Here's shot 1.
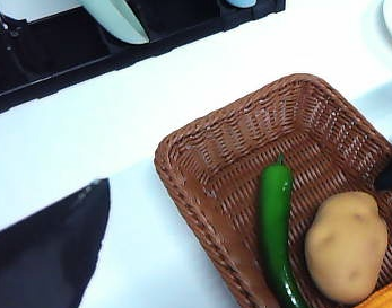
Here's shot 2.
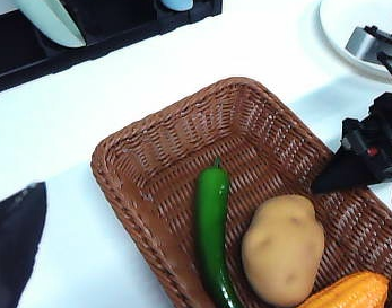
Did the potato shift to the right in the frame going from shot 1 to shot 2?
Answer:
no
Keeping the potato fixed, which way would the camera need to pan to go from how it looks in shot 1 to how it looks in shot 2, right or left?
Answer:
right
